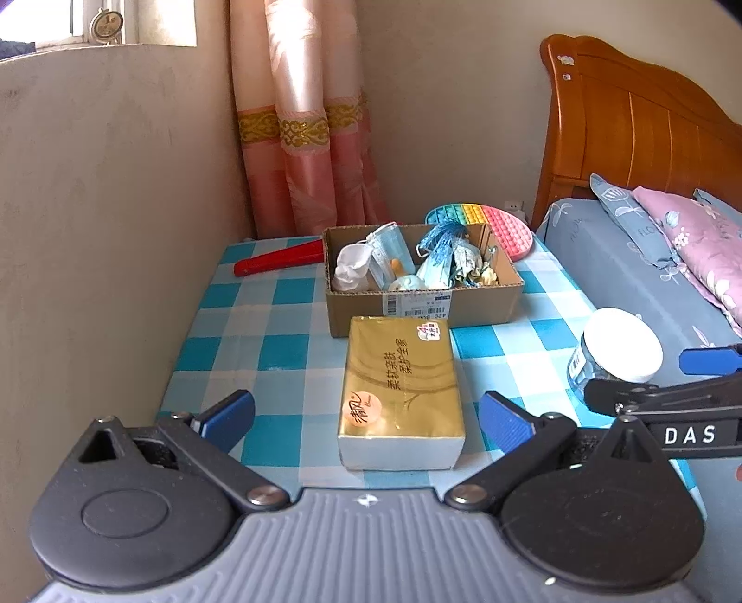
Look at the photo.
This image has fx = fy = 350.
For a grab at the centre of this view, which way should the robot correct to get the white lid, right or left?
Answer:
right
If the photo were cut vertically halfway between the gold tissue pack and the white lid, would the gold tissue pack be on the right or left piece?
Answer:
left
